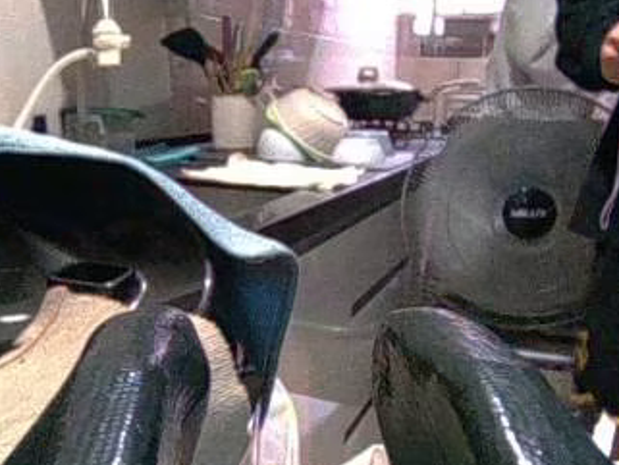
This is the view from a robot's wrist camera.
Input: How far off is point (x=193, y=276) from whoever took this picture? No need to be exact.
Output: 307 mm
Input: How much distance separates the camera from point (x=97, y=350)? No need to be exact.
Output: 82 mm
Input: the depth at point (x=353, y=180)? No need to be exact.
Output: 1270 mm
